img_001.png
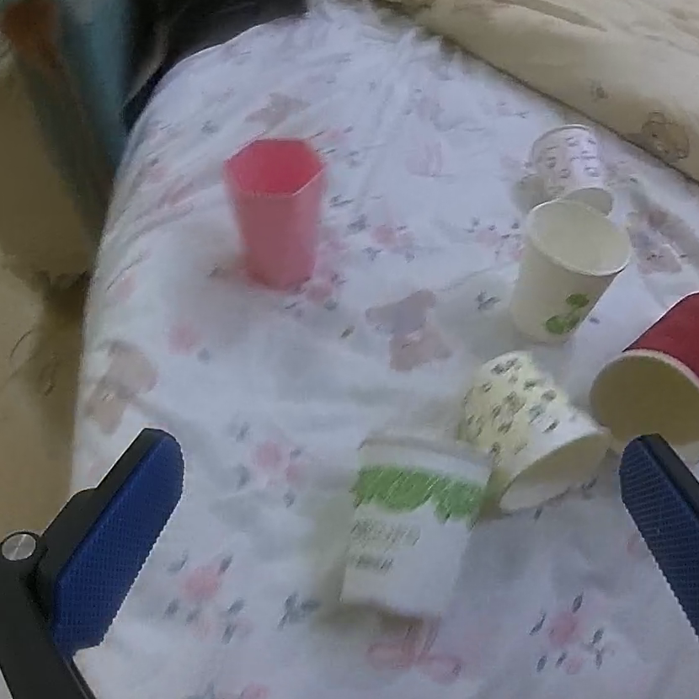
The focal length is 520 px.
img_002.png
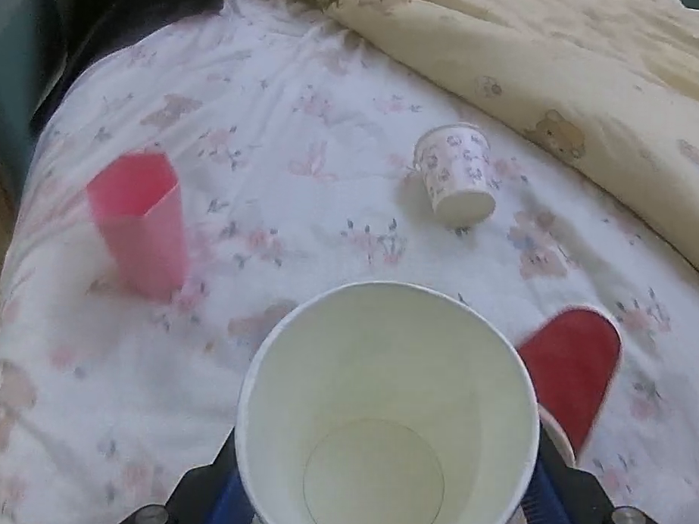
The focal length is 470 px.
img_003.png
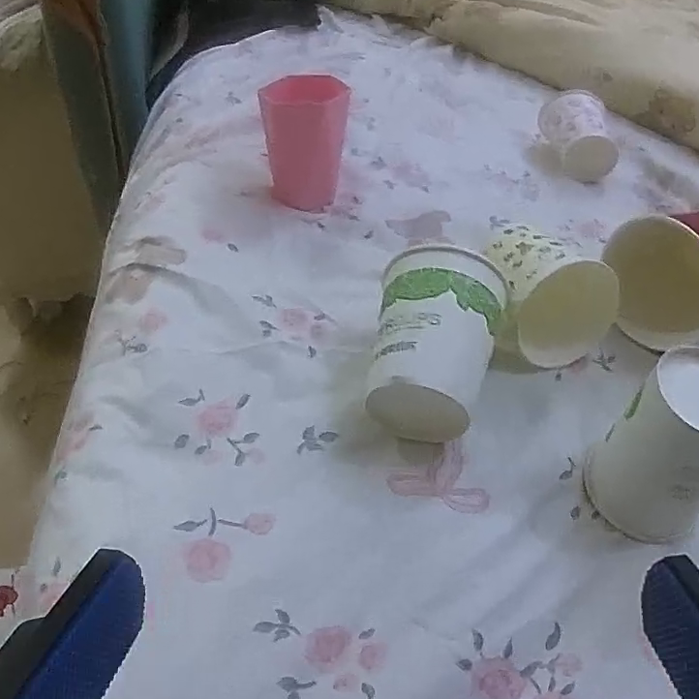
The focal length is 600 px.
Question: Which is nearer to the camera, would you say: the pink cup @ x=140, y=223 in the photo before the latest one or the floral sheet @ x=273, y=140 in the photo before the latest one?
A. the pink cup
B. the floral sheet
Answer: A. the pink cup

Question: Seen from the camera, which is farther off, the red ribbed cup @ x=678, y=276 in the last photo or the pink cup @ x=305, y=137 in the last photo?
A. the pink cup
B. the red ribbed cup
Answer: A. the pink cup

